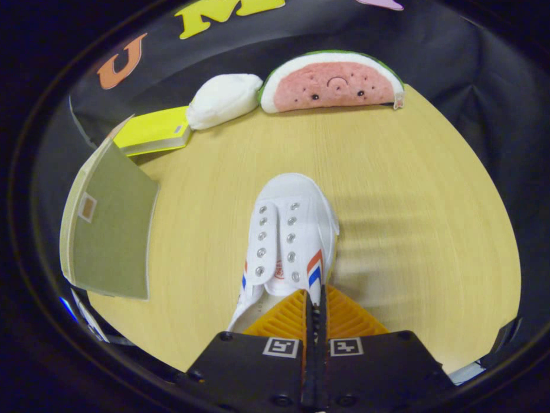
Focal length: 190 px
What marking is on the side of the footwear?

It has slanted red and blue stripes on the side.

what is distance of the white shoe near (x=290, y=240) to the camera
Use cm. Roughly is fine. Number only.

15

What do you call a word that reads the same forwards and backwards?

A palindrome

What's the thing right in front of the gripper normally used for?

Wearing on a foot

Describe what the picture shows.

A gripper with orange fingers is at a white sneaker on a wood-grain table, with a watermelon-slice plush, a white bundle, a yellow box-like item and a greenish panel around it.

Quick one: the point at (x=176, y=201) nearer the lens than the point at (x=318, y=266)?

No

